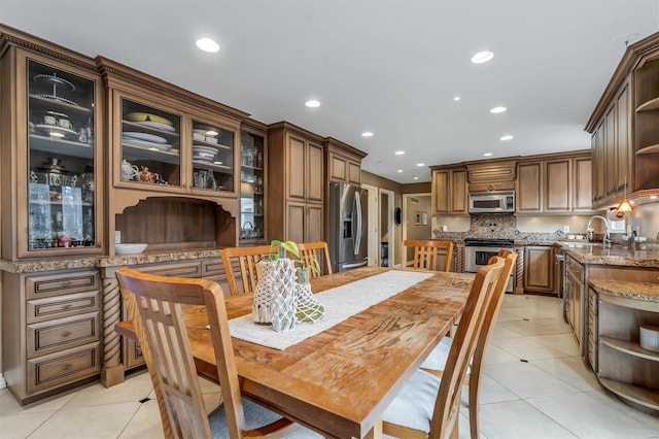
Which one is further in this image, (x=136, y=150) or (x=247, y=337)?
(x=136, y=150)

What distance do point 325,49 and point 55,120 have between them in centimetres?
193

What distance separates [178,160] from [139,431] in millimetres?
2013

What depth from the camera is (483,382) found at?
229 centimetres

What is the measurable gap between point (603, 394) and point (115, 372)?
3.40m

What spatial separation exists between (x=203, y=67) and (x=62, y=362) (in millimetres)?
2240

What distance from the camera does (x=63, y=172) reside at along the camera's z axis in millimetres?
2223

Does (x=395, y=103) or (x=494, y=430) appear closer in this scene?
(x=494, y=430)

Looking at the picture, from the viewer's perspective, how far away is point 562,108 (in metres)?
3.13

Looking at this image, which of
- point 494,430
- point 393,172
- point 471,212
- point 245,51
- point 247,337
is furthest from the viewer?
point 393,172

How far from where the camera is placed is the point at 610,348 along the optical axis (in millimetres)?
2150

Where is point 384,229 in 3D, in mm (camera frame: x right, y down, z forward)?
(1365, 242, 7762)

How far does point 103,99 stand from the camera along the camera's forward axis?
2330 mm

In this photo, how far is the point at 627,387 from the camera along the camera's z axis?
6.68 ft

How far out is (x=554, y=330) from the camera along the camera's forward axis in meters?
3.38

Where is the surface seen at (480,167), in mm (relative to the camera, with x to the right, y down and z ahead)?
(2701, -931, 5609)

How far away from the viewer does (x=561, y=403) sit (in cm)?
203

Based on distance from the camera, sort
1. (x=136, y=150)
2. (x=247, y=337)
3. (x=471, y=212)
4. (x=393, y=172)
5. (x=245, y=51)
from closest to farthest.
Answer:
(x=247, y=337) → (x=245, y=51) → (x=136, y=150) → (x=471, y=212) → (x=393, y=172)

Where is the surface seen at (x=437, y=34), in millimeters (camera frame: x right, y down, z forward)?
(660, -1133, 1921)

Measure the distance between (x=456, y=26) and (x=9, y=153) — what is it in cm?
286

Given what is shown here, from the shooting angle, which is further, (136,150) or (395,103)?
(395,103)

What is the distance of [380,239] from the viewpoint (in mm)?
7453

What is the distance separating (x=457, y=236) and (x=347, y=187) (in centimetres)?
293
